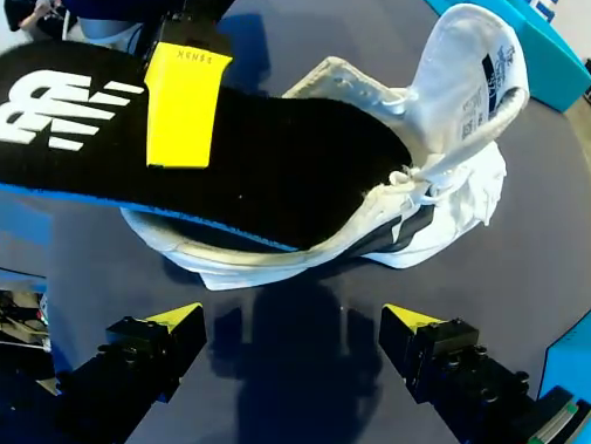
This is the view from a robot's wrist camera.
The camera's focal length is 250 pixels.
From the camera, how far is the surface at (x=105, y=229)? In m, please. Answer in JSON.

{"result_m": 0.204}

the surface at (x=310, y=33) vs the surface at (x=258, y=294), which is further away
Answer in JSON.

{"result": "surface at (x=310, y=33)"}

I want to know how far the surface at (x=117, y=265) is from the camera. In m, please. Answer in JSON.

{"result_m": 0.195}

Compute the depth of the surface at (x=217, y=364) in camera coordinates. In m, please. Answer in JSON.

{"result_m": 0.173}

